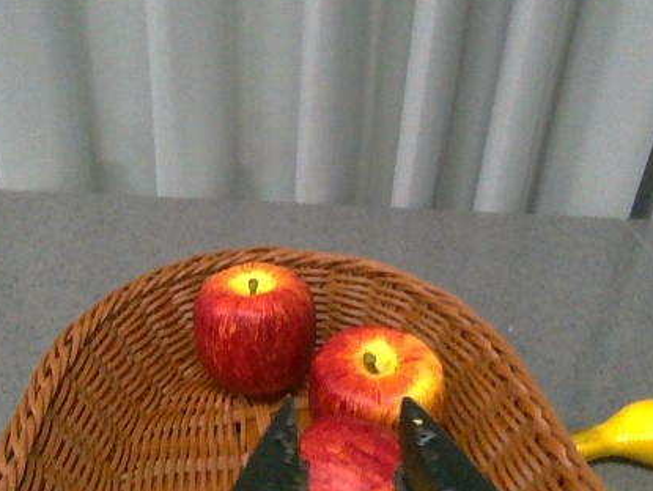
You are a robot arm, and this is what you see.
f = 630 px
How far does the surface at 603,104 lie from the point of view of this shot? ~615 millimetres
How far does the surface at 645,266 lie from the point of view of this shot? ~566 millimetres
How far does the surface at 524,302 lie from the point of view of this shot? ~498 millimetres
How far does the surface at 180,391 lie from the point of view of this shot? ~362 millimetres
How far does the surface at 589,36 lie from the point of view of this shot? ~604 millimetres
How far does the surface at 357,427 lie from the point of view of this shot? ~249 millimetres
